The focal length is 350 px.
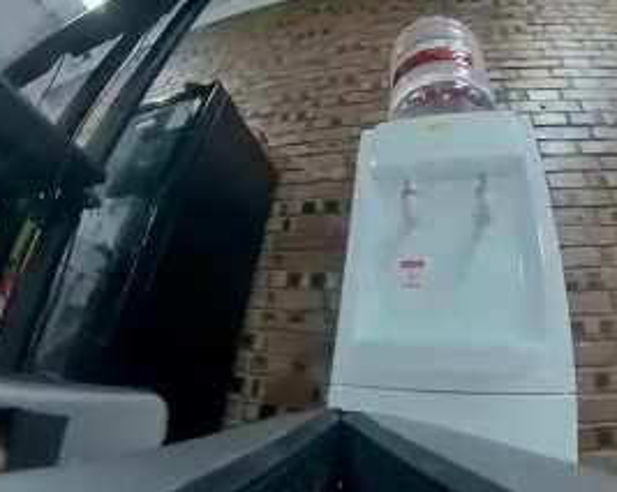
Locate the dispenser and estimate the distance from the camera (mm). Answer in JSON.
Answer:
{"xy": [456, 276], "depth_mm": 449}

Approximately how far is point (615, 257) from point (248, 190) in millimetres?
971

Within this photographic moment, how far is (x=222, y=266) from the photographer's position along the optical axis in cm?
84.2

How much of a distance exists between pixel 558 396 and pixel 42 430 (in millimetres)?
430

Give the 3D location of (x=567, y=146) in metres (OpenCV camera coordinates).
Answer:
(0.743, -0.293, 0.831)

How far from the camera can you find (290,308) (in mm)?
916

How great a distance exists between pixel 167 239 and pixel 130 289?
0.424 feet

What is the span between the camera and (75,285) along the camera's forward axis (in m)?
0.63

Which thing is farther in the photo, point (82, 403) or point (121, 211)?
point (121, 211)

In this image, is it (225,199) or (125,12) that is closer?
(125,12)

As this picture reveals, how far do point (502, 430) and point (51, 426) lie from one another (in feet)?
1.30

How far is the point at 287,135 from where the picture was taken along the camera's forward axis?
4.015 feet

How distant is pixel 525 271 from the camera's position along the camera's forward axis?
0.40 metres

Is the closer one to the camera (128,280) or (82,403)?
(82,403)

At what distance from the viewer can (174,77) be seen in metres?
1.77

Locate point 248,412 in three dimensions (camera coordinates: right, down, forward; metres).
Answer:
(-0.156, 0.417, 0.826)

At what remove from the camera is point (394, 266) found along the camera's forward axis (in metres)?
0.49

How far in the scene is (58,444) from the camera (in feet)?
0.28
